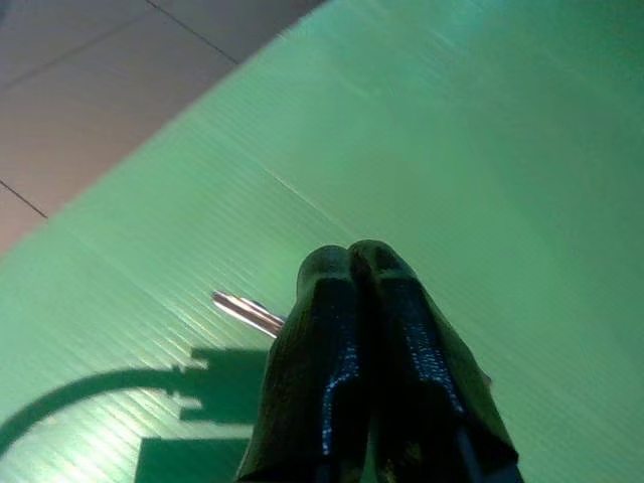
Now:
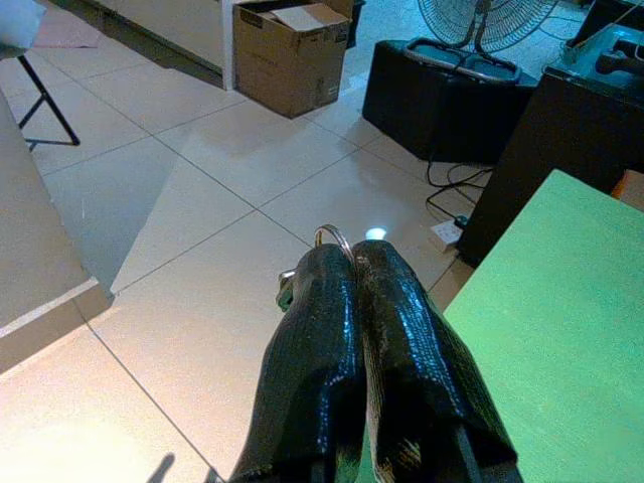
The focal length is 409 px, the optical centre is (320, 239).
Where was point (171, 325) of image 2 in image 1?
[54, 135]
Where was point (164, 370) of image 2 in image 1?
[53, 184]
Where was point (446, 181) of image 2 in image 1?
out of view
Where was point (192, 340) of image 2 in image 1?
[84, 151]
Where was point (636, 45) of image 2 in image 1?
out of view
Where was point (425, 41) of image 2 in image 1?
out of view
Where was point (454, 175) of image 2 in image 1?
out of view
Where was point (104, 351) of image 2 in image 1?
out of view
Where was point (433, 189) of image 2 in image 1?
out of view
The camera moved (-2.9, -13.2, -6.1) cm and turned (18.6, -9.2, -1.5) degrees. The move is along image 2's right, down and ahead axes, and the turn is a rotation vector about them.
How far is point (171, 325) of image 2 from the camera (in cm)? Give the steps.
Same point in image 1: (54, 135)
Lens distortion: small
Corrected for the turn = (54, 135) rotated by (-18.6, 9.2, 1.5) degrees = (146, 268)
Parallax in y = 268 - 325 = -57 px
Pixels from centre = 268 - 239 = 29 px
Depth = (focal length * move down - pixels from centre * move ahead) / parallax = (409 * (-13.2) - 29 * (-6.1)) / (-57) = (-5398.8 - (-176.9)) / (-57) = -5221.9 / (-57) = 91.6 cm
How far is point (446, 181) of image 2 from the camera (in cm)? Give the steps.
Same point in image 1: out of view, so can't triangulate
Estimated depth ≈ 135.2 cm
